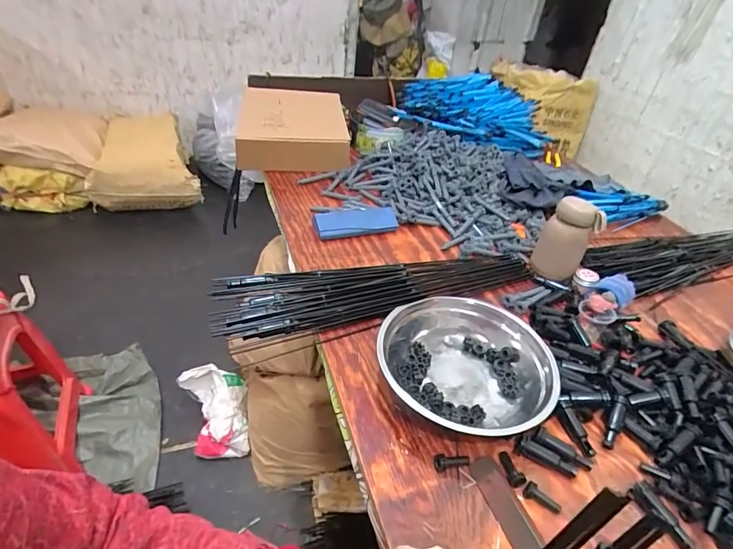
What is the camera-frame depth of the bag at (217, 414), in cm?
123.9
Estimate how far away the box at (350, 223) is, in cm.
84.1
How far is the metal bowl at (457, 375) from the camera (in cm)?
54.5
